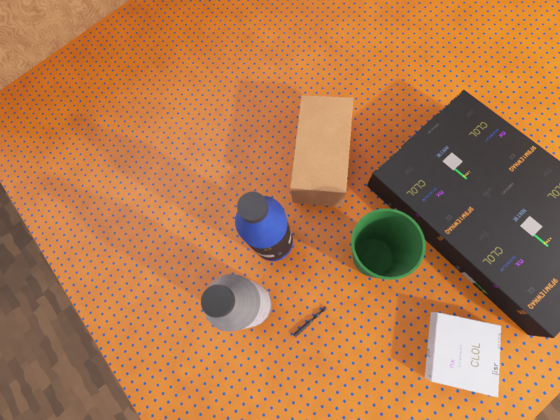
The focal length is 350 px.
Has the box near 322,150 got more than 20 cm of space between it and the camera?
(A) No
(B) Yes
(B) Yes
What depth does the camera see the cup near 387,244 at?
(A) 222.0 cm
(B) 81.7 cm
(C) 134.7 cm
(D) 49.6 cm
(D) 49.6 cm
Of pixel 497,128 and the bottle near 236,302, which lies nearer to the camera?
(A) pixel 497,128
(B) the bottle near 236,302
(B) the bottle near 236,302
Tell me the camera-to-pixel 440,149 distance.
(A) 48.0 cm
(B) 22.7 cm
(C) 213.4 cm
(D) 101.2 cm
(A) 48.0 cm
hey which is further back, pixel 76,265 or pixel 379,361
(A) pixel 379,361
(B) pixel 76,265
(B) pixel 76,265
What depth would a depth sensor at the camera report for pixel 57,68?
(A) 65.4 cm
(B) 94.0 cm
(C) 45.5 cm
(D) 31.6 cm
(A) 65.4 cm
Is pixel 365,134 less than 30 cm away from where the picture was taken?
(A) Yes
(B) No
(B) No
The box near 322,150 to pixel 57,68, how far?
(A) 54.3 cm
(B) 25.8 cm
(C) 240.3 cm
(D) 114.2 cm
(A) 54.3 cm
